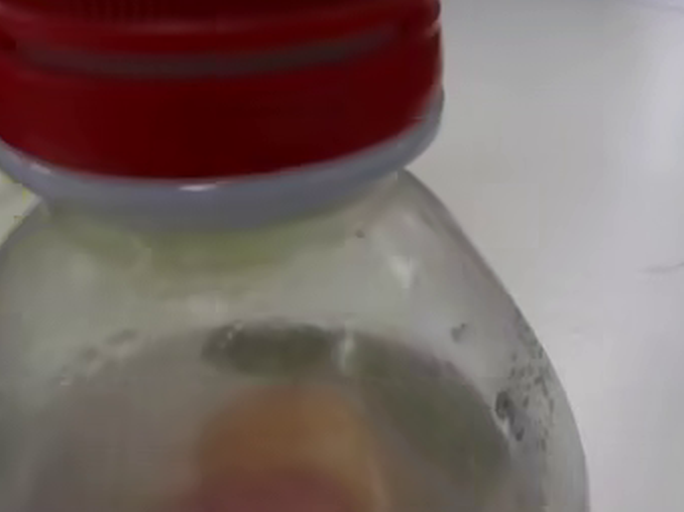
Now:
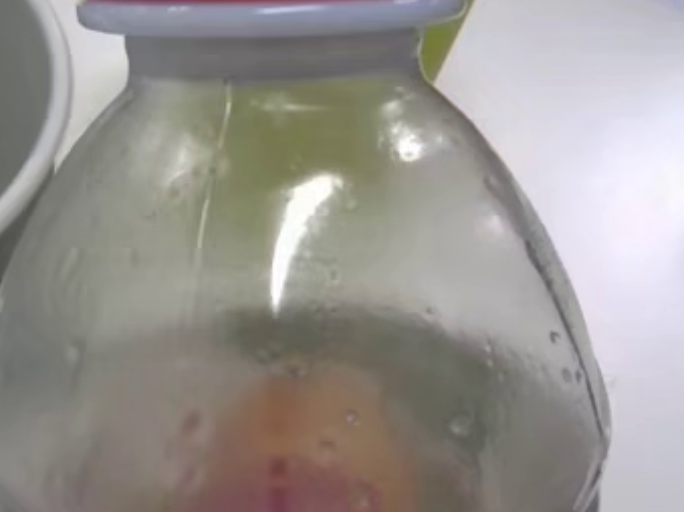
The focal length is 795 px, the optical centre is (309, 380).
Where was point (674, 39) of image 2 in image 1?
[577, 3]
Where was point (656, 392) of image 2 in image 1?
out of view
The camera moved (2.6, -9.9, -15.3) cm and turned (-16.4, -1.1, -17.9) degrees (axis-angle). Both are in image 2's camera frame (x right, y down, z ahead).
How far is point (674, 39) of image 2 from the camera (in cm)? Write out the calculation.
Same point in image 1: (577, 3)
Lens distortion: small
Without the rotation = (577, 3) rotated by (16.4, 1.1, 17.9) degrees = (810, -195)
Shift in y = -195 - 39 = -234 px
Pixels from centre = -195 - 380 = -575 px
Depth = (focal length * move down - pixels from centre * move ahead) / shift = (795 * (-9.9) - (-575) * (-15.3)) / (-234) = (-7870.5 - 8797.5) / (-234) = -16668 / (-234) = 71.2 cm
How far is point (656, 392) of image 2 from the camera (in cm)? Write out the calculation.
Same point in image 1: out of view, so can't triangulate
Estimated depth ~ 49.8 cm
